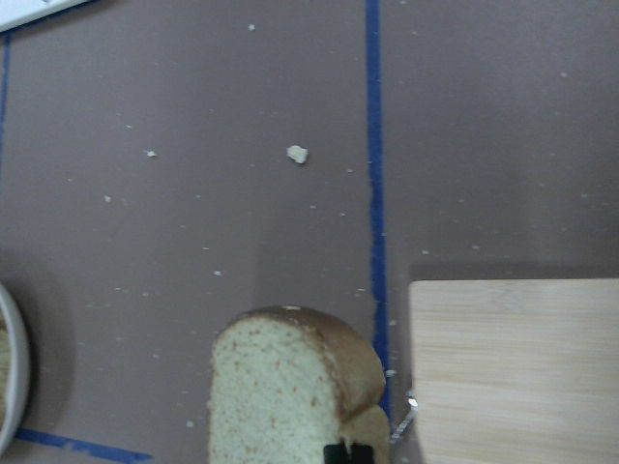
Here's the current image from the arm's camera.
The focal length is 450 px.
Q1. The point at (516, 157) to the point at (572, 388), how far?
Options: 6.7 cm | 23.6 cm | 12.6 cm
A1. 12.6 cm

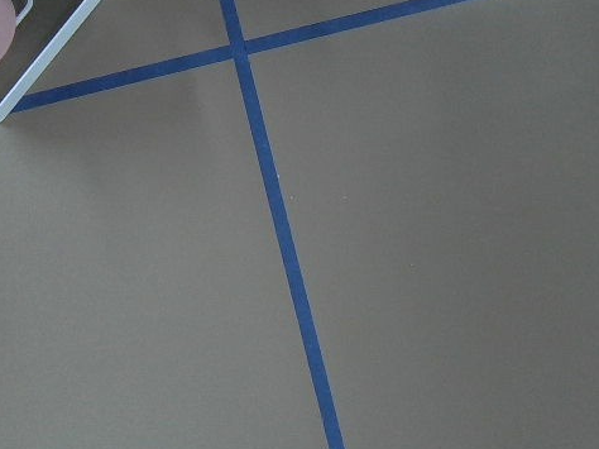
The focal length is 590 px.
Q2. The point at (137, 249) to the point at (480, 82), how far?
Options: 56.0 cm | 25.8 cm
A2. 25.8 cm

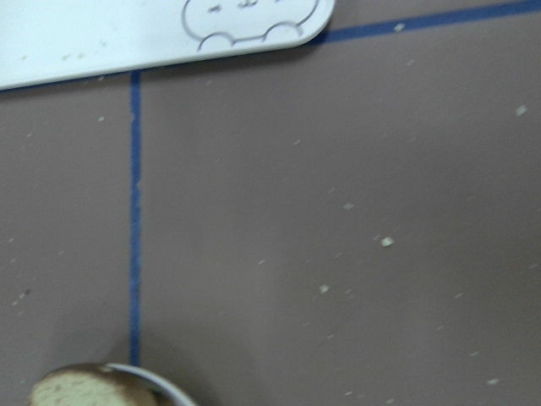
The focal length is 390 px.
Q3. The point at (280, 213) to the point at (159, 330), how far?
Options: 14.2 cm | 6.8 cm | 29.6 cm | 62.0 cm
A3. 14.2 cm

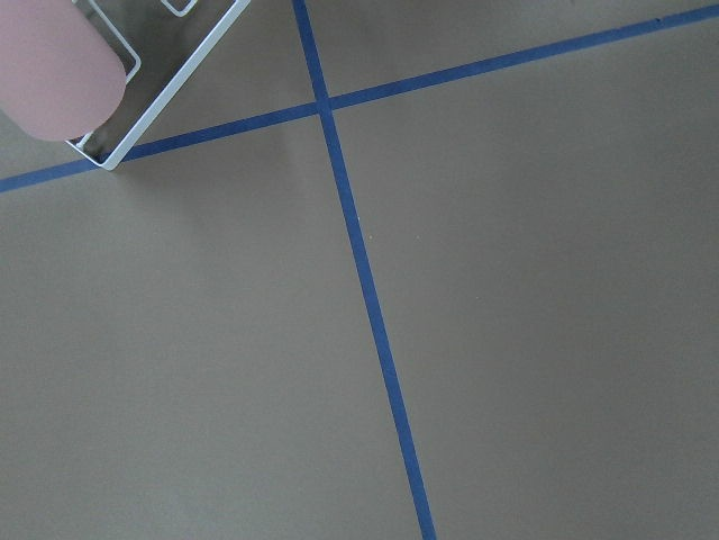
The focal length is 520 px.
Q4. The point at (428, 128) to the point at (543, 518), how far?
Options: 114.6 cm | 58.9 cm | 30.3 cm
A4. 30.3 cm

